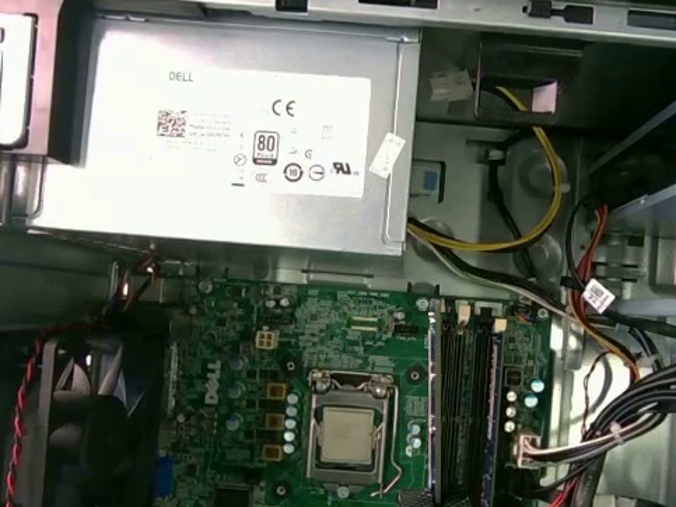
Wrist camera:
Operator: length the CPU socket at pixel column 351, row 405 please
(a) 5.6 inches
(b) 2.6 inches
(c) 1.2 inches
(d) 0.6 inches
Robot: (b) 2.6 inches
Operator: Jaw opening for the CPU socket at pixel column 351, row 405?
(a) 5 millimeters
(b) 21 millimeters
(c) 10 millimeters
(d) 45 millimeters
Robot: (d) 45 millimeters
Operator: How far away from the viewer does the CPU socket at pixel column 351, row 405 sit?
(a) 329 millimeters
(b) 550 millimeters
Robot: (a) 329 millimeters
